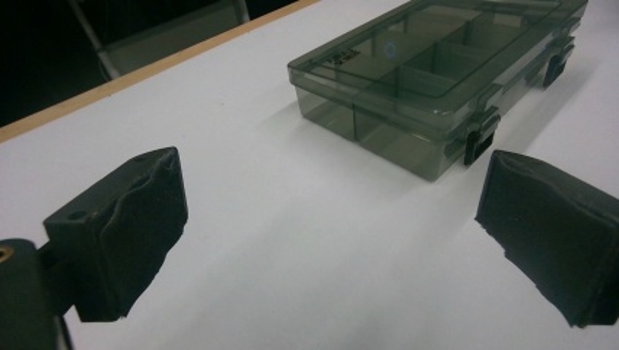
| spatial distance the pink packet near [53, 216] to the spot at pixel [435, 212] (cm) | No pink packet visible |
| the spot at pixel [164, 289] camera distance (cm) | 16.7 |
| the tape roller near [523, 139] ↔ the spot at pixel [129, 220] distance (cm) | No tape roller in this image |
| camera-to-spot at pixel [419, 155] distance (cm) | 19.1 |
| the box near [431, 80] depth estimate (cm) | 21.0 |
